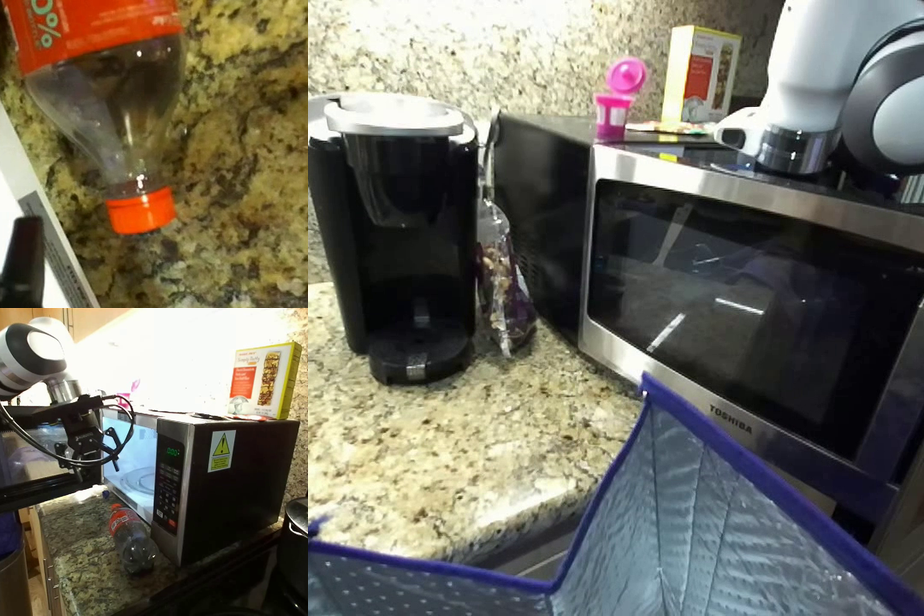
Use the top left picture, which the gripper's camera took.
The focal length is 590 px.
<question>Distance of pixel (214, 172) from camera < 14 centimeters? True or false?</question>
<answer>false</answer>
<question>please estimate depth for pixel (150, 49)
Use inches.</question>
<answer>9.1 inches</answer>
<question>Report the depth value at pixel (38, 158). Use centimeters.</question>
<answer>31.3 centimeters</answer>
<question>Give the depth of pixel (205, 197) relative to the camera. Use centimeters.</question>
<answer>29.7 centimeters</answer>
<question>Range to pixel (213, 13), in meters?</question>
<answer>0.282 meters</answer>
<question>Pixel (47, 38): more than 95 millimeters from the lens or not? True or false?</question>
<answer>true</answer>
